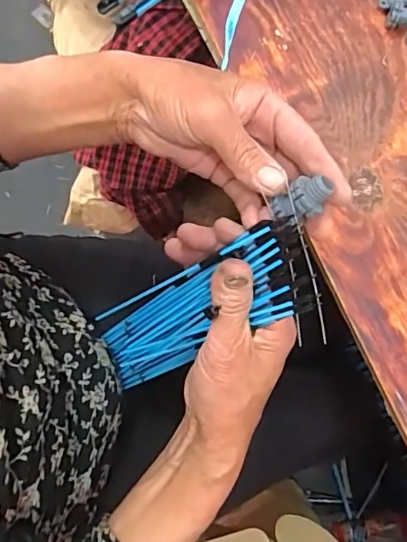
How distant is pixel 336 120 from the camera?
381 mm

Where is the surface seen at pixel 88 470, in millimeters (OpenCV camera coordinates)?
(-93, 168, 436)

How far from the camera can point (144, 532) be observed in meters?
0.31

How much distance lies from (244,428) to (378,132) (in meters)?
0.25

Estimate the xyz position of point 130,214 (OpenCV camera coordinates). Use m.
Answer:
(-0.123, -0.104, 0.892)

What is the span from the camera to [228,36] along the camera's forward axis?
396 millimetres

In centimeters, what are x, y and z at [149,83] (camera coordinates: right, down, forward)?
(-2.9, -11.1, 28.7)

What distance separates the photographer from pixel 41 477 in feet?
1.21

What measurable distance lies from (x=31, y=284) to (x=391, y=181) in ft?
1.09

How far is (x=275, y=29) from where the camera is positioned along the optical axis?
1.308 feet

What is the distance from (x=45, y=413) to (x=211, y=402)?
0.13m

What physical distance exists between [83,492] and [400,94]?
16.82 inches

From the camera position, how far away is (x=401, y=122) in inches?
14.95

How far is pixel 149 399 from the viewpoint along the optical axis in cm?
55.5

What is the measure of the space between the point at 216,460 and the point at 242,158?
186 millimetres

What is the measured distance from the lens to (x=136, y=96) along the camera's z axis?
11.80 inches

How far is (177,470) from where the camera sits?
32.6cm

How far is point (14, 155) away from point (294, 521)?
1.813ft
